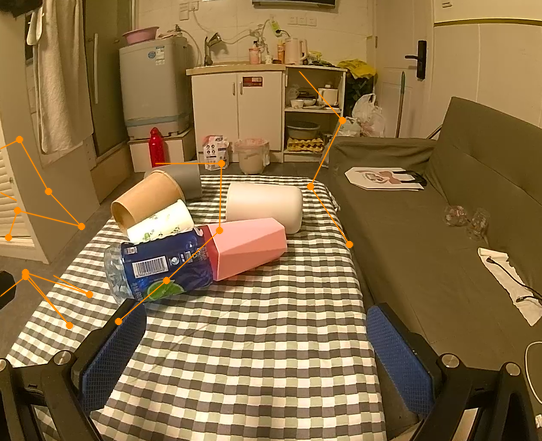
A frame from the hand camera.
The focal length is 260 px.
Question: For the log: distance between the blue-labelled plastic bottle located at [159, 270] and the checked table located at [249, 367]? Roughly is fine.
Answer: 12 centimetres

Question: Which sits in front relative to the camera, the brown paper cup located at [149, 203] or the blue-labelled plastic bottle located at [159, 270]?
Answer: The blue-labelled plastic bottle

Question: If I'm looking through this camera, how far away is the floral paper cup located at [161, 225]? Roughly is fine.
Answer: 30 centimetres

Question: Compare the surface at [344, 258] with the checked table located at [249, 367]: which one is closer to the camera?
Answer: The checked table located at [249, 367]

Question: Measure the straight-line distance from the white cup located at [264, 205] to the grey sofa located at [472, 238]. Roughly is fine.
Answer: 79 centimetres

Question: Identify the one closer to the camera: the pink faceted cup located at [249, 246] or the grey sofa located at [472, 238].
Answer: The pink faceted cup

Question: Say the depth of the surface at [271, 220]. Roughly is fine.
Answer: 32 centimetres

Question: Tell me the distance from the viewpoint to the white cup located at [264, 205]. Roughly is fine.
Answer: 35 centimetres

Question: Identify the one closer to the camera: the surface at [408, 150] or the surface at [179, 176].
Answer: The surface at [179, 176]

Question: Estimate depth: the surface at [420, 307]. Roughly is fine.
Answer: 50 centimetres

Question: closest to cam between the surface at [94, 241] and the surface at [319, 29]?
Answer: The surface at [94, 241]

